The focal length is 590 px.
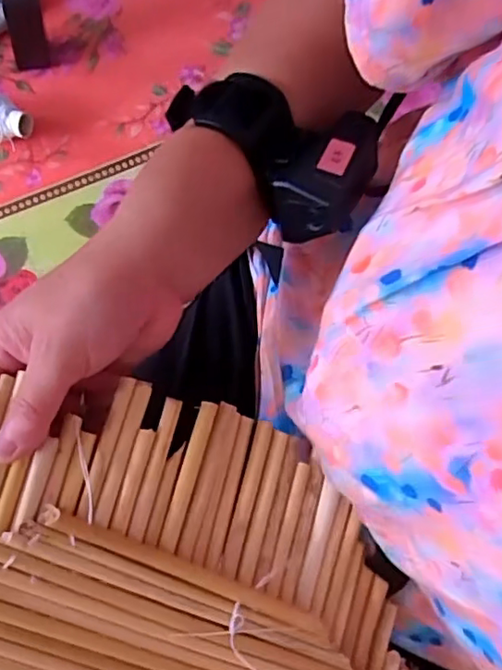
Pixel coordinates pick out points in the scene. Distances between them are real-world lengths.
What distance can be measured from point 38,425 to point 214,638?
0.433ft

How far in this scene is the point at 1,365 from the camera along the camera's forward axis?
259 millimetres

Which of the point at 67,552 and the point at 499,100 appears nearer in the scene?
the point at 499,100

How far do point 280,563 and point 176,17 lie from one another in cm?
86.9

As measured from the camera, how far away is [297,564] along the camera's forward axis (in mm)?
303

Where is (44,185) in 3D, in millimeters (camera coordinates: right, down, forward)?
(-289, -202, 787)

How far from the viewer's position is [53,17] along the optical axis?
2.842 ft

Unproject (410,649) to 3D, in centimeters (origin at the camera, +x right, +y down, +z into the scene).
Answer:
(8.9, 18.5, 35.1)

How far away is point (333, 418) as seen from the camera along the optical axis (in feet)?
0.863

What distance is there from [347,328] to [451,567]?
0.355 ft

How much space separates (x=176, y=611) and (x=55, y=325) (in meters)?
0.144

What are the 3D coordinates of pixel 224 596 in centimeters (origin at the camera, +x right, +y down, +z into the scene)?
(-1.5, 12.6, 27.3)

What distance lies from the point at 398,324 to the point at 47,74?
79.1 centimetres

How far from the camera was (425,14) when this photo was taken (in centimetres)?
25.8

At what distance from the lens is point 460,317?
22.2 cm

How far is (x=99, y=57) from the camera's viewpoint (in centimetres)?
88.3

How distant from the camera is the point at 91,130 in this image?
82.5cm

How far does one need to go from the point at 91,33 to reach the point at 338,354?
2.695 ft

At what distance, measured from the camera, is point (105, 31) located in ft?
2.921
